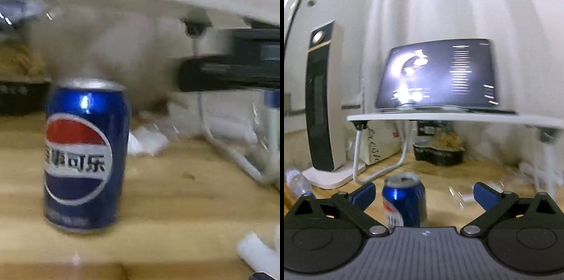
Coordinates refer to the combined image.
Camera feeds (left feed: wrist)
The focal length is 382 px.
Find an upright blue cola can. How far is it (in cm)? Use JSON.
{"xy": [86, 159], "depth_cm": 27.0}
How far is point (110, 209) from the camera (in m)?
0.295
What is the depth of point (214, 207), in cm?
38.5
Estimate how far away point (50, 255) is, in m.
0.267
